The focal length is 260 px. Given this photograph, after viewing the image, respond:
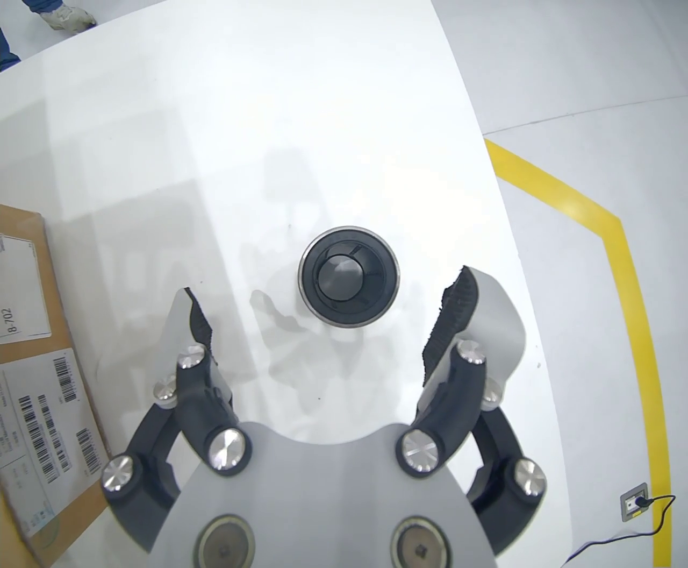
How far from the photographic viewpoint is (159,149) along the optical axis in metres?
0.195

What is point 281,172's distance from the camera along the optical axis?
0.641ft

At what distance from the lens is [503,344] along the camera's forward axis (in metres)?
0.079

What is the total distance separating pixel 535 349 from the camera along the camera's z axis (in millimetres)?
194

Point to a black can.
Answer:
(350, 283)

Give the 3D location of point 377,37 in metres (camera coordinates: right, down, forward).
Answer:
(0.035, -0.192, 0.196)

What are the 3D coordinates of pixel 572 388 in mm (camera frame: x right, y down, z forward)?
(777, 373, 758)

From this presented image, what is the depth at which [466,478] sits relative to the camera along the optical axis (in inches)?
7.54

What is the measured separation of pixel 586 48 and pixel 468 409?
153.4 centimetres

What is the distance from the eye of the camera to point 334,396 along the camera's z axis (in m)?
0.193

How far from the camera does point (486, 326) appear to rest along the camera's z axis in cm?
8.0

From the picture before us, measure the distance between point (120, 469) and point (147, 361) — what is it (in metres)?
0.158

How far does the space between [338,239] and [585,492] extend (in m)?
1.303

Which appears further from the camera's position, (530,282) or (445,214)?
(530,282)

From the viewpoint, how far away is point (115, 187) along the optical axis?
0.194 m

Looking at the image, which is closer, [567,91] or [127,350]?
[127,350]

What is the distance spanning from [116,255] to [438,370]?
0.237 meters
